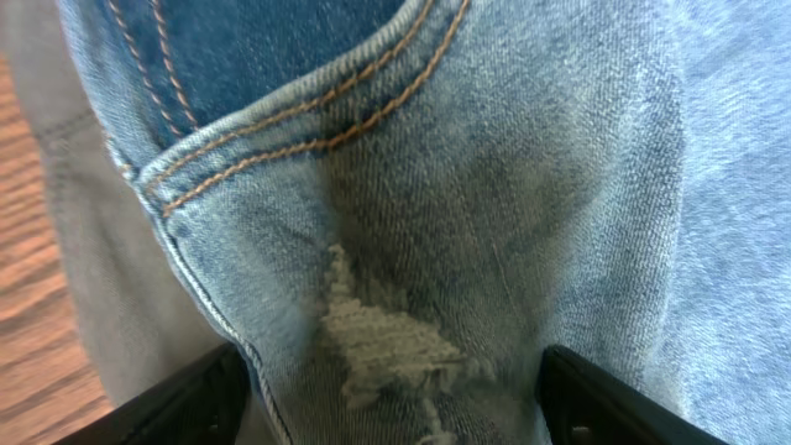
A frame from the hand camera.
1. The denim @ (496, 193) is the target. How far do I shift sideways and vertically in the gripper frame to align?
right: 25 millimeters, then up: 38 millimeters
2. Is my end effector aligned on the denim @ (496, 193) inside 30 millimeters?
no
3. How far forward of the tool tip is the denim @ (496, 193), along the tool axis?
about 17 millimeters
